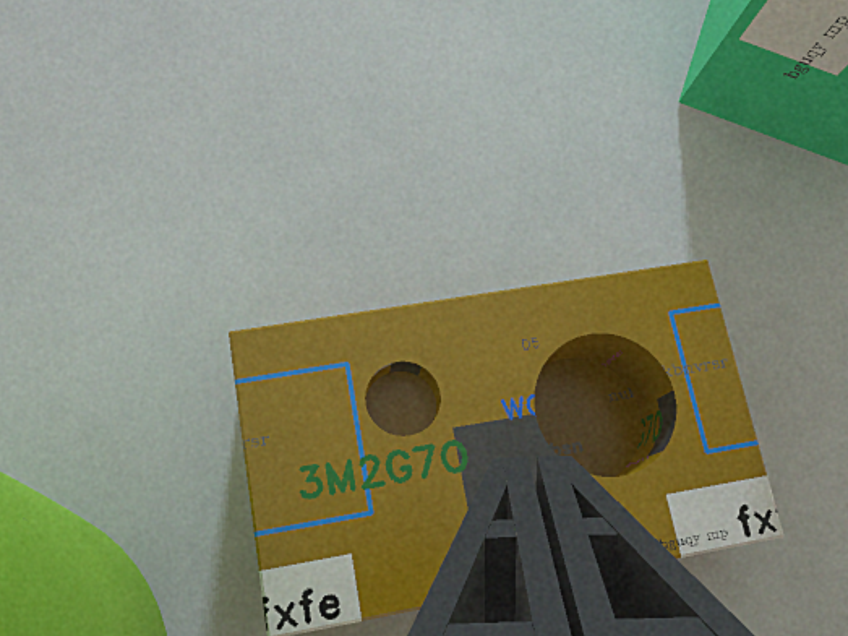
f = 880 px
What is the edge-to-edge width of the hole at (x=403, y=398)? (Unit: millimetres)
roughly 12mm
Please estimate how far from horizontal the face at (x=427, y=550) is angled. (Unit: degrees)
roughly 0°
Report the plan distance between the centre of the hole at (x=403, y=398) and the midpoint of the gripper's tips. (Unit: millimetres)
roughly 22mm
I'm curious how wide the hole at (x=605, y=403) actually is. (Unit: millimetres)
roughly 24mm
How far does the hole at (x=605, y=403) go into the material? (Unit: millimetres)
roughly 19mm
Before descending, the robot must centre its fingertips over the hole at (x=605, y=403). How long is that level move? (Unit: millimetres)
roughly 31mm
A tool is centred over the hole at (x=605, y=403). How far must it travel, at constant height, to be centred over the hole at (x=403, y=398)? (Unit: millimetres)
roughly 34mm
